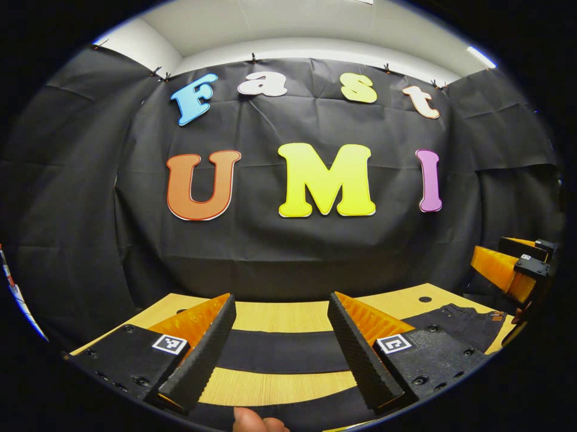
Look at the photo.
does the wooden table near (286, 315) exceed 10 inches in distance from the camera Yes
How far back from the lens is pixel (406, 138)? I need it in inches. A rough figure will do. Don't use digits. Twenty-five inches
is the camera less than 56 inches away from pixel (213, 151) Yes
